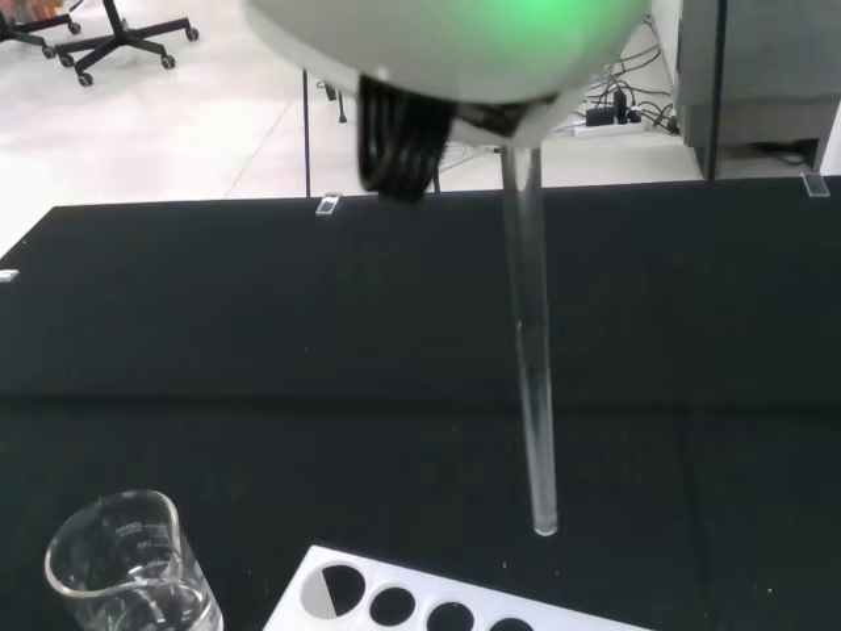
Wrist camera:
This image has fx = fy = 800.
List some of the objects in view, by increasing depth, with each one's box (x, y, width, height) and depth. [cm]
- glass beaker: [45, 490, 178, 141]; 46.4 cm
- black office chair base: [55, 0, 145, 87]; 365.4 cm
- black office chair base: [0, 13, 81, 46]; 393.2 cm

